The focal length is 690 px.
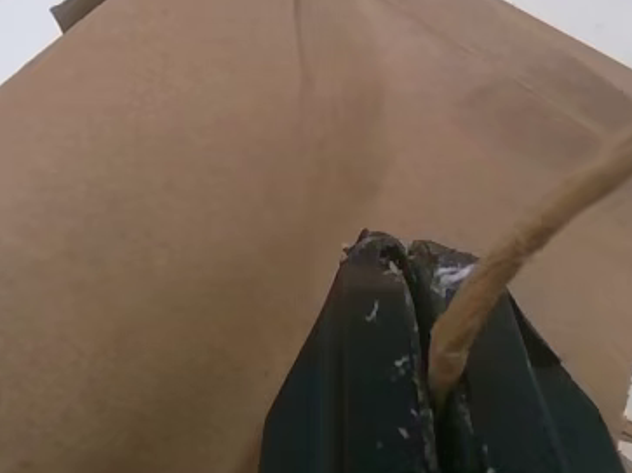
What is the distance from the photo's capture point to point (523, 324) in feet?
0.237

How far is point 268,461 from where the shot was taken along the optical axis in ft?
0.208

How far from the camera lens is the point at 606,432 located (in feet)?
0.203

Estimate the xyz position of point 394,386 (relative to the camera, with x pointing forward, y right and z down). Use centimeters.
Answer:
(6.3, 0.7, 1.4)

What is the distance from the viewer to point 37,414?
0.091 meters

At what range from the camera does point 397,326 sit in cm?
6.9

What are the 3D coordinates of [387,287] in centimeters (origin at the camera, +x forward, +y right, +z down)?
(7.6, 0.8, 0.6)

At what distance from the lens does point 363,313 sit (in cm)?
7.2

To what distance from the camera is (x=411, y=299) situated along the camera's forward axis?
75 millimetres

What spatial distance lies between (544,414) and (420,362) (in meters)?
0.012

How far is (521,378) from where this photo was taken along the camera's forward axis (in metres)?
0.064

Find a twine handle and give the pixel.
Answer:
(608, 155)
